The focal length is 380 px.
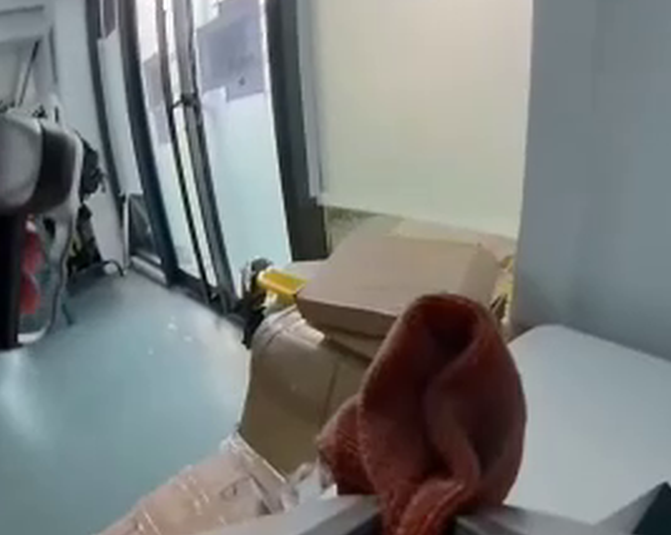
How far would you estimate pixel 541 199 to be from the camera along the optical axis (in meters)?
0.512

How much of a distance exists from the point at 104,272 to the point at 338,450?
363.8 cm

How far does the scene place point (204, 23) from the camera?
5.102ft

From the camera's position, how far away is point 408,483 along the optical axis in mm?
91

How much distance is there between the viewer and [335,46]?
1141 millimetres

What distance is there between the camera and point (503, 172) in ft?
2.852

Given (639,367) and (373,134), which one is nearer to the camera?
(639,367)

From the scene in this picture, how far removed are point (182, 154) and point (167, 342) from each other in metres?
1.009

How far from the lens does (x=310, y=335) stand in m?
0.623

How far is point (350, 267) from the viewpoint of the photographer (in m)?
0.605

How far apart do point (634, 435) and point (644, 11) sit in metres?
0.522

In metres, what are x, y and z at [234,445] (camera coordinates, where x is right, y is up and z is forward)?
(-0.202, -0.336, 0.681)

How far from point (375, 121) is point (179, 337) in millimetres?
1597

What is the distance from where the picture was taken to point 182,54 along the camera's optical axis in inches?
66.97

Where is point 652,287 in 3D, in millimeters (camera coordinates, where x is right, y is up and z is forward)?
(454, -19, 431)

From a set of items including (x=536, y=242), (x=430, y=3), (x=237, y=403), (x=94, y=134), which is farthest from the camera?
(x=94, y=134)

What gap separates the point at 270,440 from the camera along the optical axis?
652 millimetres

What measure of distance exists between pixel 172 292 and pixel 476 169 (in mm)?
2304

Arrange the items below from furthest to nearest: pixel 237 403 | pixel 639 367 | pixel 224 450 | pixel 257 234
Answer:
pixel 257 234 > pixel 237 403 > pixel 224 450 > pixel 639 367

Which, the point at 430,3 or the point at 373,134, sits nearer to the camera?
the point at 430,3

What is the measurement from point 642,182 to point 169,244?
2701 millimetres

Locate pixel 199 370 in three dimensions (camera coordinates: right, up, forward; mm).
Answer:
(-664, -482, 1774)

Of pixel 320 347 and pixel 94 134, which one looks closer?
pixel 320 347
